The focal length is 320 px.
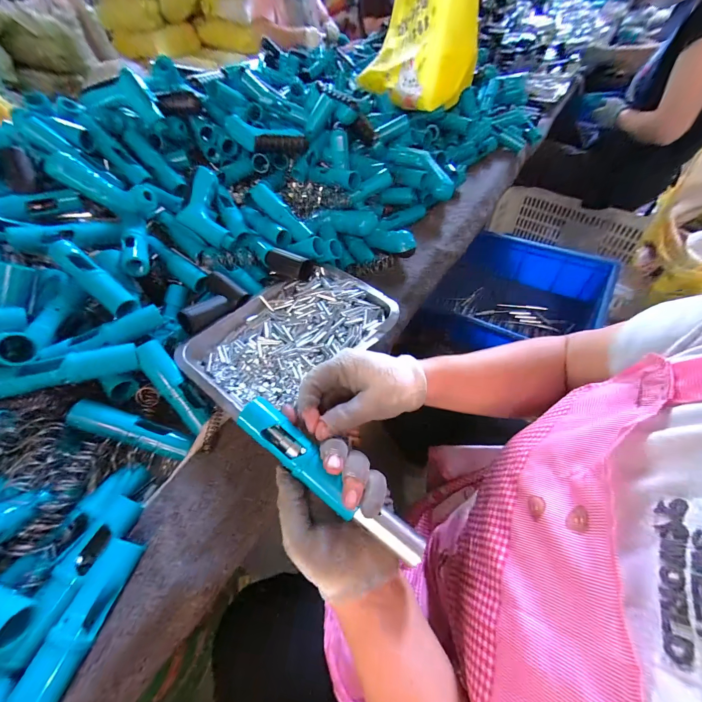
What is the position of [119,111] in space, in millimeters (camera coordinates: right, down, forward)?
(-395, -408, 537)

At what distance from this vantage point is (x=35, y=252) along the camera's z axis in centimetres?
41.0

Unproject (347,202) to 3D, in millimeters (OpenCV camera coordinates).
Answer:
(-6, -253, 540)

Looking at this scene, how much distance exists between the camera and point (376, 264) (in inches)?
19.48

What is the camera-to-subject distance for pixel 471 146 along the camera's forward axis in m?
0.733

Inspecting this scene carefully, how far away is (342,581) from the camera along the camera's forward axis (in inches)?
8.91

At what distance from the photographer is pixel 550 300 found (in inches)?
33.87

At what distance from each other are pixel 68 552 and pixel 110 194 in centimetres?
46.0

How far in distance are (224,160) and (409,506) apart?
3.024 ft

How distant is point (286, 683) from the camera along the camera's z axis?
399 mm

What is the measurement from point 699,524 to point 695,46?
1.326m

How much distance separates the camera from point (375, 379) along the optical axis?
0.883ft

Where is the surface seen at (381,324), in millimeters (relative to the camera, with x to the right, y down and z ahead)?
(40, -35, 417)

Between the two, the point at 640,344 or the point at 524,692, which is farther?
the point at 640,344

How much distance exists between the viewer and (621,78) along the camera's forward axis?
4.190 ft

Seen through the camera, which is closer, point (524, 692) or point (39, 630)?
point (524, 692)

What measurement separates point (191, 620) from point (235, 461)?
5.46 inches

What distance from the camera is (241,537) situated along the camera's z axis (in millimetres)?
313

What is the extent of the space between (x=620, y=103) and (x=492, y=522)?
1546 mm

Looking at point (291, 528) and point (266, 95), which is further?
point (266, 95)

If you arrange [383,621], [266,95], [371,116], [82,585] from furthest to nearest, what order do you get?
[371,116], [266,95], [82,585], [383,621]

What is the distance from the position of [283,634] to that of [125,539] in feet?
0.973

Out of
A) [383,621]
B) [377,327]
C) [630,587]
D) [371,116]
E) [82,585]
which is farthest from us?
[371,116]
